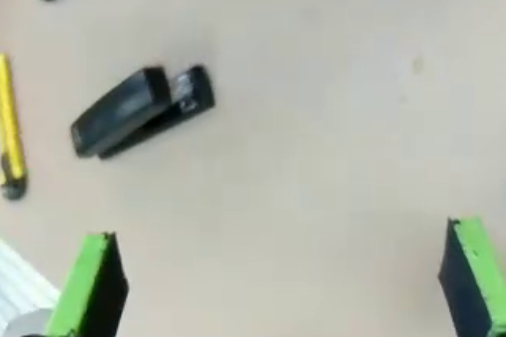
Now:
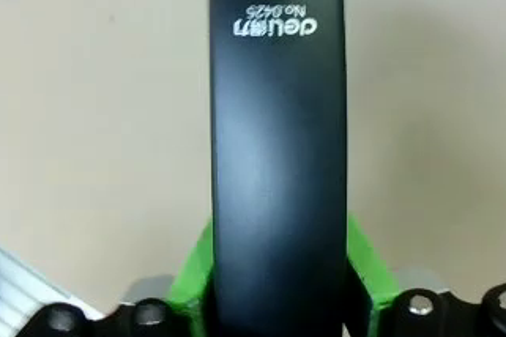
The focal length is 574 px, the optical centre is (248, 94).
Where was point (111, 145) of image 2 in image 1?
[270, 294]
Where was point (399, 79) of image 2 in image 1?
[501, 222]
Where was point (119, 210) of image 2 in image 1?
out of view
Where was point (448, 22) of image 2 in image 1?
out of view
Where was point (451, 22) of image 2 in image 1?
out of view
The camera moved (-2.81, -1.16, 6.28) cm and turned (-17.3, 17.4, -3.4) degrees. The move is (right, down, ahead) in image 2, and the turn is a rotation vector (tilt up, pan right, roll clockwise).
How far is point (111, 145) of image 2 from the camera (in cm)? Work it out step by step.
Match in image 1: (270, 294)
Lens distortion: too large to triangulate
Estimated depth ≈ 30.9 cm
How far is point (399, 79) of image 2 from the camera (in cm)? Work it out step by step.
Match in image 1: (501, 222)
Lens distortion: too large to triangulate
Estimated depth ≈ 26.0 cm
